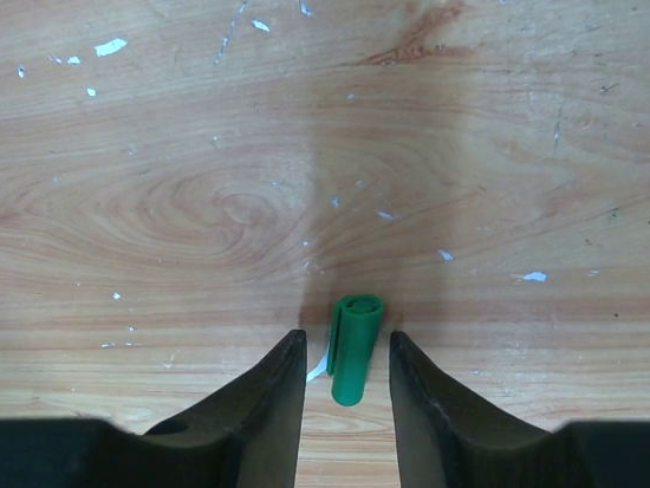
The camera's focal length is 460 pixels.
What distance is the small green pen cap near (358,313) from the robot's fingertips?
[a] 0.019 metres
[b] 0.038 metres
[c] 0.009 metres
[a] 0.019 metres
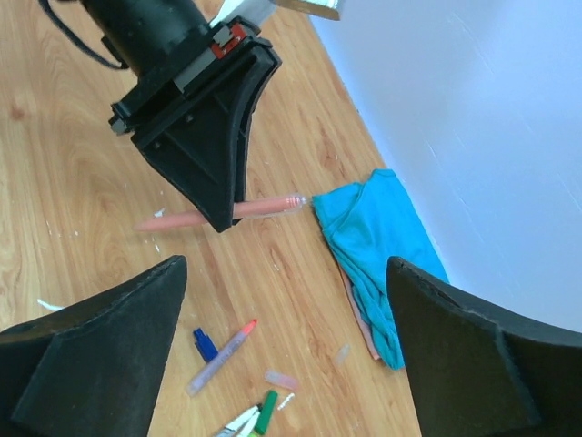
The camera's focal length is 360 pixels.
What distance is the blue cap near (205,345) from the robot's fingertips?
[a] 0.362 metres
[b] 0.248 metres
[b] 0.248 metres
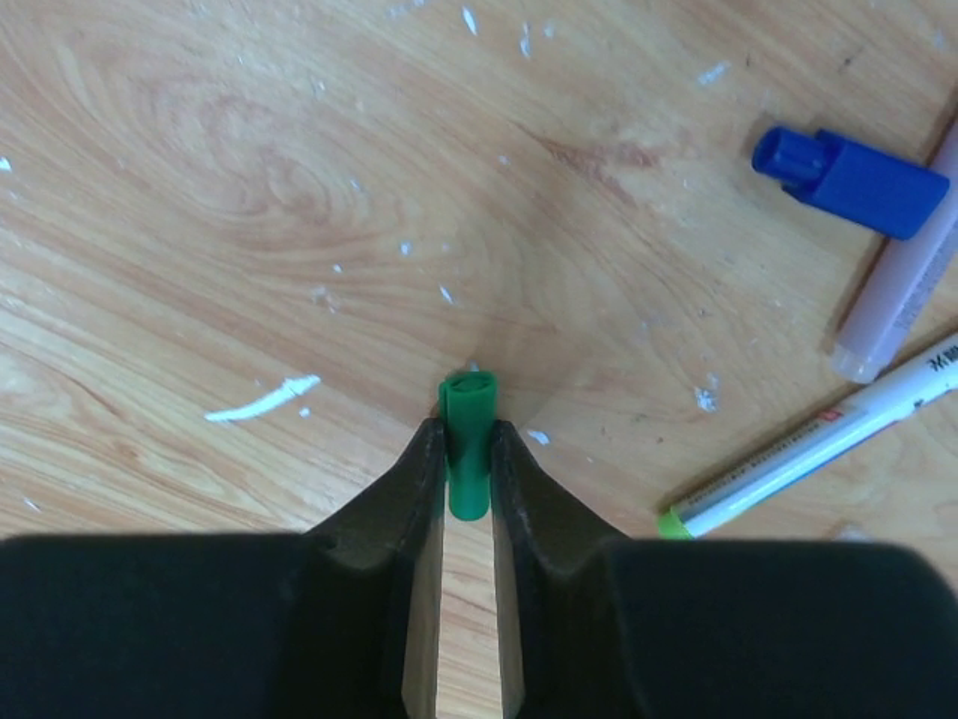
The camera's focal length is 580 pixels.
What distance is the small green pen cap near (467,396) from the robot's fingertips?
0.019 metres
